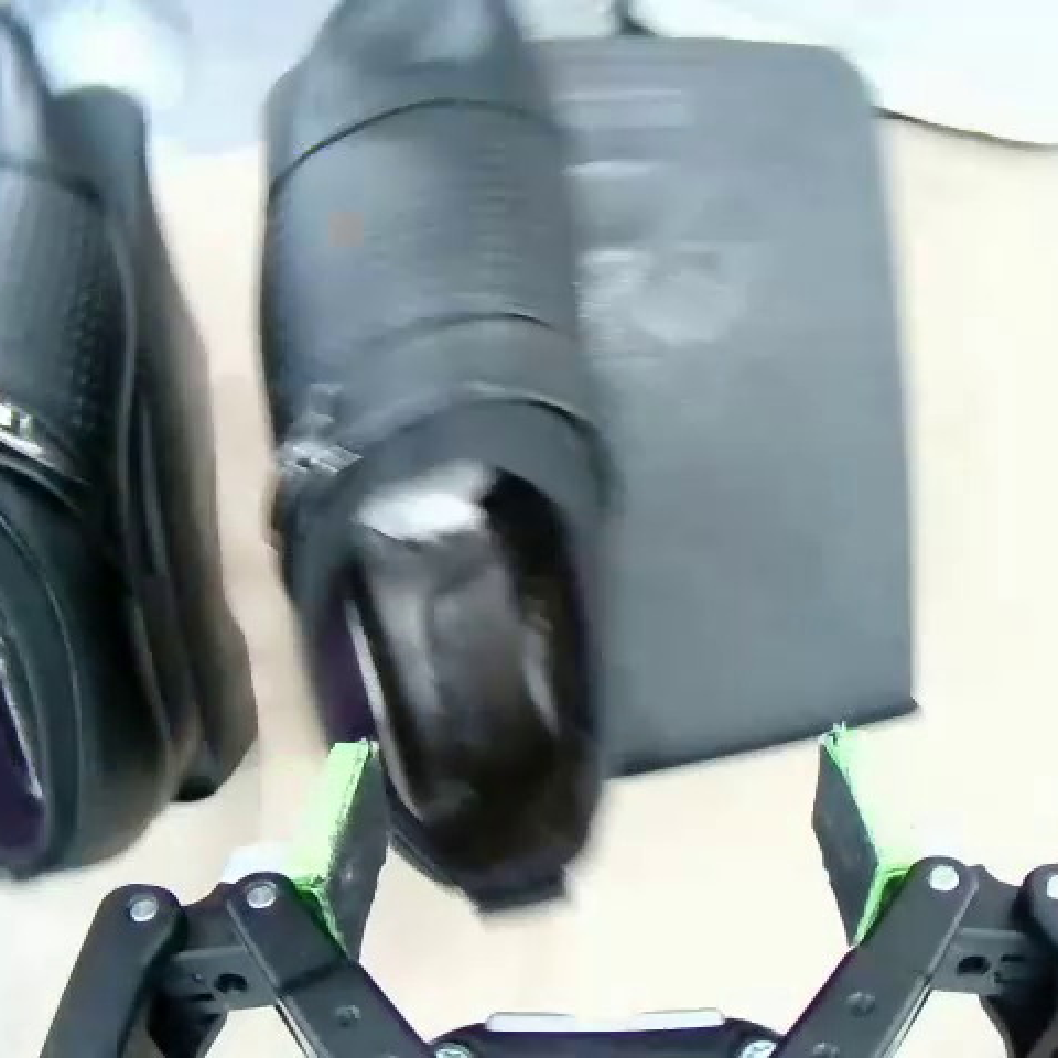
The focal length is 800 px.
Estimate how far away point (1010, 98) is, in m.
0.388
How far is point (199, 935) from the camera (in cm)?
8.6
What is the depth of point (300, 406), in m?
0.173
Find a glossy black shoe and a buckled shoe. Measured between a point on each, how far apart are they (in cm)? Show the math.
Glossy black shoe: at (444, 441), depth: about 14.9 cm
Buckled shoe: at (25, 441), depth: about 16.0 cm
Gap in the image plane: about 10.9 cm
Depth gap = 16.0 - 14.9 = 1.1 cm
Straight-line distance = sqrt(gap in the image plane^2 + depth gap^2) = sqrt(10.9^2 + 1.1^2) = 11.0 cm
